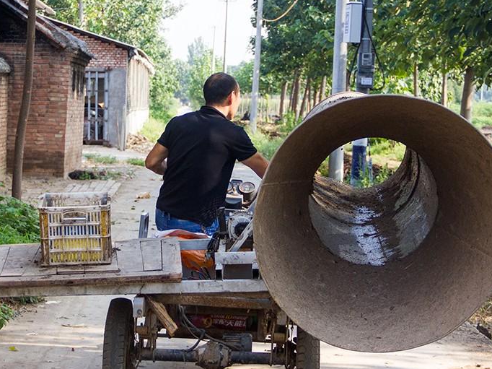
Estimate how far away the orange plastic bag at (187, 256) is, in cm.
559.0
